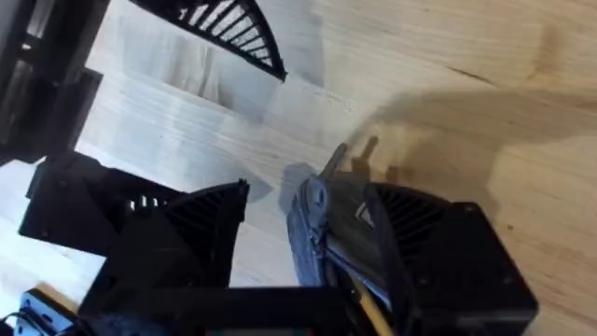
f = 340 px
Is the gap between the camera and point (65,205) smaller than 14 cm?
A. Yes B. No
B.

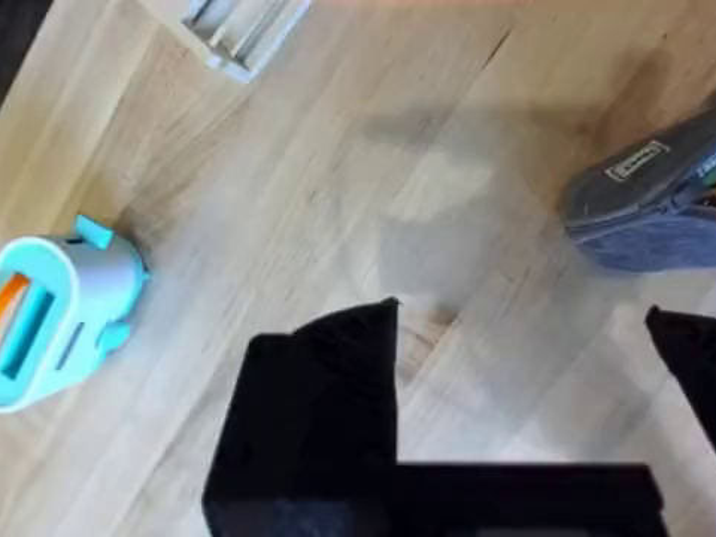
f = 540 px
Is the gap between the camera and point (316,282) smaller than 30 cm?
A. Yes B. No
B.

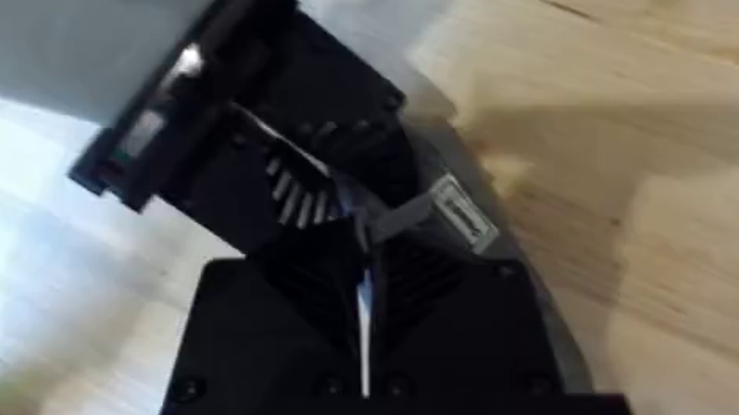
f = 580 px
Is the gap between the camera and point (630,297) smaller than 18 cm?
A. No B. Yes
A.

